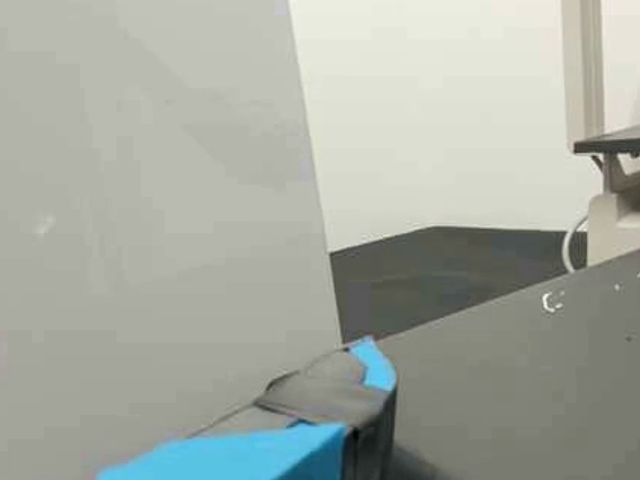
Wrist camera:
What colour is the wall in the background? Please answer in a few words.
Off-white or cream.
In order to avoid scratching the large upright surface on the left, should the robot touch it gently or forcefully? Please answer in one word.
Gently
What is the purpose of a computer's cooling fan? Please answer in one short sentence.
A cooling fan moves air through the computer to prevent its components from overheating.
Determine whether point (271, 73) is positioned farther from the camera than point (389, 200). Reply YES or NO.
NO
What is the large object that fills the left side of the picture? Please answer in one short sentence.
It is a smooth, flat, pale grey panel.
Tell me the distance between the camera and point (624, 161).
647 millimeters
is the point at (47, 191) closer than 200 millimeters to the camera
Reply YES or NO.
NO
